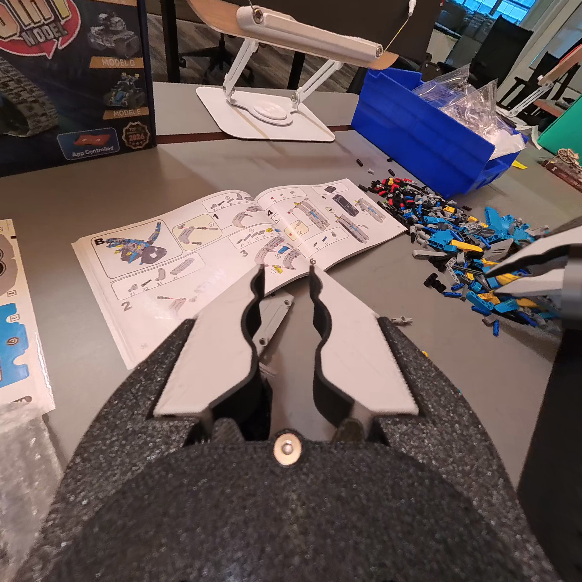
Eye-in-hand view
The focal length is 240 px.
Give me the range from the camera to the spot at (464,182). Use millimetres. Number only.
417
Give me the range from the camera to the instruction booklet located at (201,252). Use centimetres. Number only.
22.2
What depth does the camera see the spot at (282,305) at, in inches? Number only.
8.4
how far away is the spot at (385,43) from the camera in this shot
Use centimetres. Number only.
36.0
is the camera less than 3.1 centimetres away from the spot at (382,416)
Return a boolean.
False
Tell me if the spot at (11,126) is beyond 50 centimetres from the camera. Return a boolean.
False
